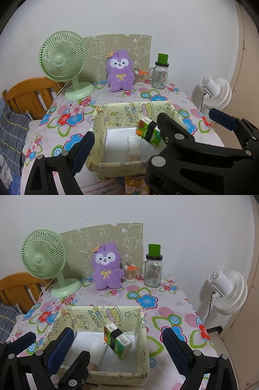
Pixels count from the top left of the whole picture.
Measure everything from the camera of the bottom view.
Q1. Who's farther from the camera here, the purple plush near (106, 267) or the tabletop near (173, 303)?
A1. The purple plush

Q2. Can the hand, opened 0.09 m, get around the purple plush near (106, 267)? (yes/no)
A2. No

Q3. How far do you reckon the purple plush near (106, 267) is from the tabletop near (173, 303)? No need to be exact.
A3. 0.31 m

